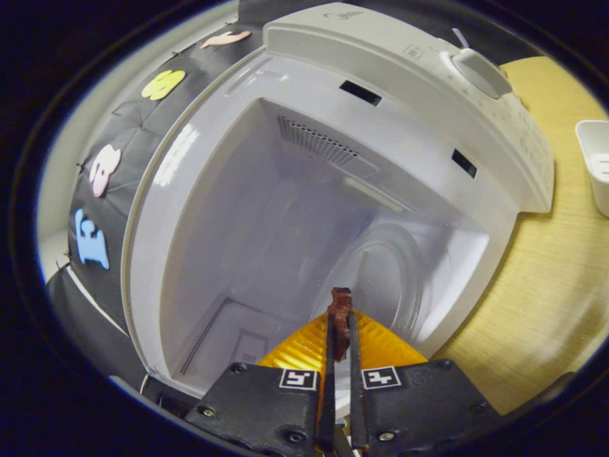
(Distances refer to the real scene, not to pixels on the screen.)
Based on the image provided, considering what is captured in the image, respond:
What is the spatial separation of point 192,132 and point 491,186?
192mm

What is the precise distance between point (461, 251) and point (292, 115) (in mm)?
160

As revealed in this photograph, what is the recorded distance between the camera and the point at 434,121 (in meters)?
0.084

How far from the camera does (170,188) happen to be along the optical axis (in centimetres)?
9.0

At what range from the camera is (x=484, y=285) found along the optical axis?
0.103 metres

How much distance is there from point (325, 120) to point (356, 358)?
0.132 meters

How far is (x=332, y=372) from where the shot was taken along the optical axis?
6.5cm

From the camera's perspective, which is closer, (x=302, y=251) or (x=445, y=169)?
(x=445, y=169)

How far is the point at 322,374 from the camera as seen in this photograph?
0.064 meters

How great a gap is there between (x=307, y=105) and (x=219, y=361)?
1.030 feet

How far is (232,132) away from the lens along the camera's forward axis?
92mm

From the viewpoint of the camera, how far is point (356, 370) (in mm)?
63

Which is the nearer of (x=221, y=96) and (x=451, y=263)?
(x=221, y=96)

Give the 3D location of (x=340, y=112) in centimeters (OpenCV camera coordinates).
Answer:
(1.6, -6.8, 8.8)

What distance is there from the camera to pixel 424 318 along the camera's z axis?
0.124 meters

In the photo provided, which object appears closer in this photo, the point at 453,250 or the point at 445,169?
the point at 445,169

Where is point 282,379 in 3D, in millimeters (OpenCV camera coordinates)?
(-11, 65, 57)

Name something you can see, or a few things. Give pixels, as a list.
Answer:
- glass turntable [394,279]
- wooden table [559,285]
